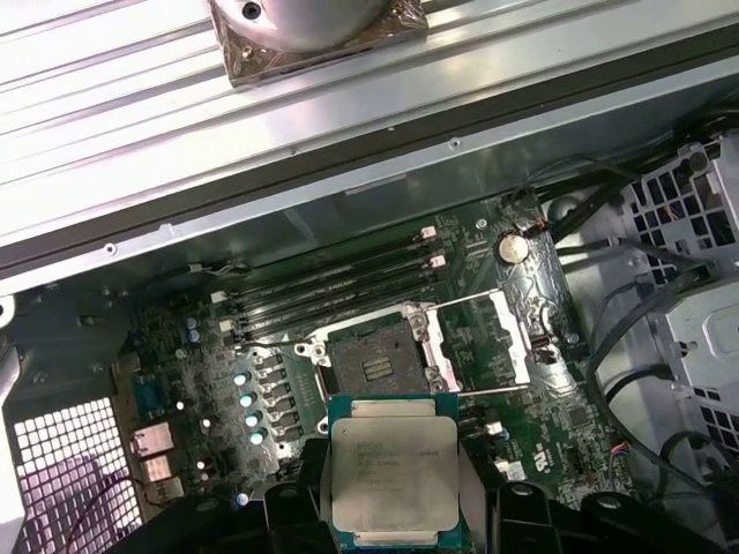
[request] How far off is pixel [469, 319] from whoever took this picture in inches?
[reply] 12.5
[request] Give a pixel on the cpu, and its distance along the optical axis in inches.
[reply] [393, 468], 6.1 inches
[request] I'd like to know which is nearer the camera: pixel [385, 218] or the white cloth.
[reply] no white cloth visible
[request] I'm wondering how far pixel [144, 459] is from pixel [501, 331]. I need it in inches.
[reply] 9.7
